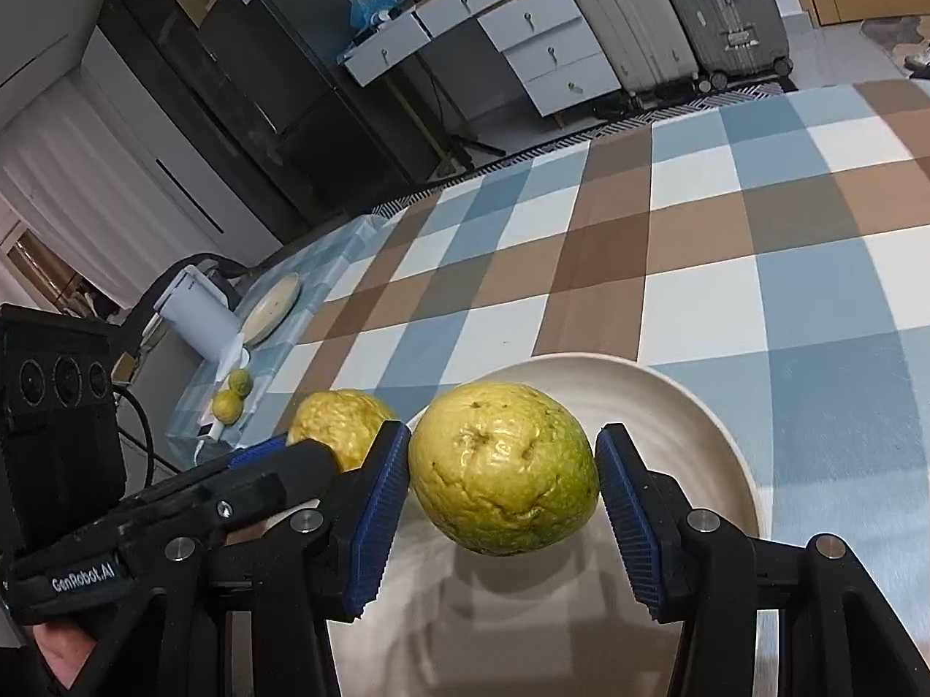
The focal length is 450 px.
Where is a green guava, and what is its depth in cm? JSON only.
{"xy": [500, 461], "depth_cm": 9.6}
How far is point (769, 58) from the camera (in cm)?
111.7
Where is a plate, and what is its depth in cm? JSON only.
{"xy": [475, 663], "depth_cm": 14.8}
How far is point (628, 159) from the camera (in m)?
0.354
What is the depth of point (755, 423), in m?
0.161
